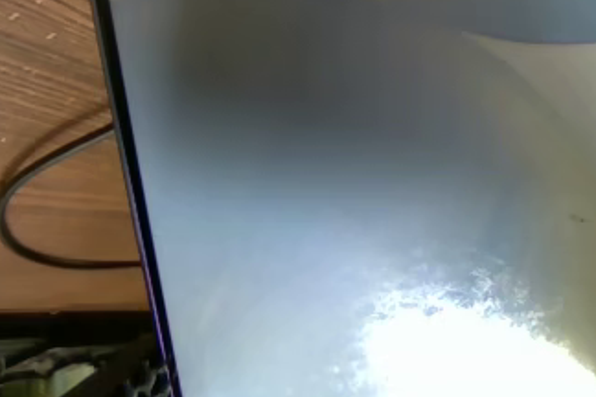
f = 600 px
offset from gripper axis to the phone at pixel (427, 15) (m):
0.01 to the right, then 0.06 up
